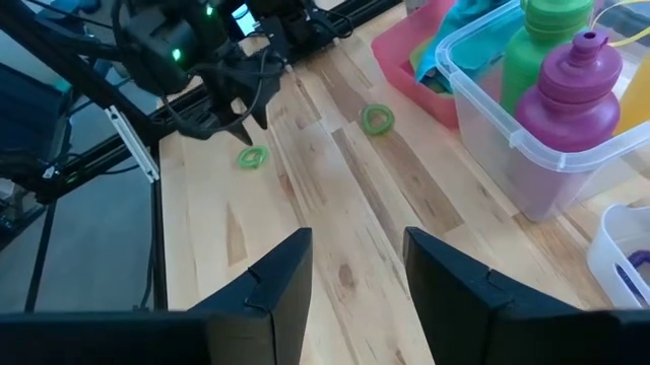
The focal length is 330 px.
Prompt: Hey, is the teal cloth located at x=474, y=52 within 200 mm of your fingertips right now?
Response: No.

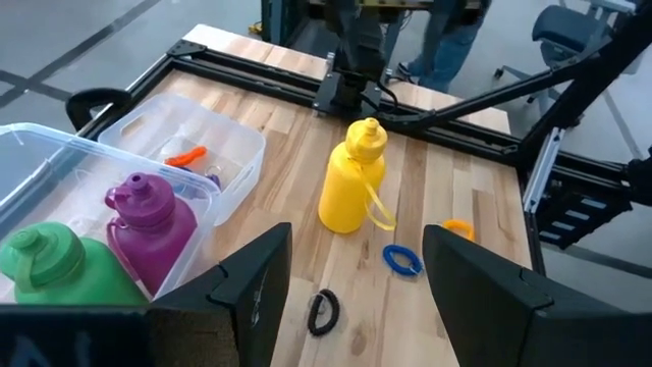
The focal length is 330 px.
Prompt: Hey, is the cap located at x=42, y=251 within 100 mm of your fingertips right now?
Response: No.

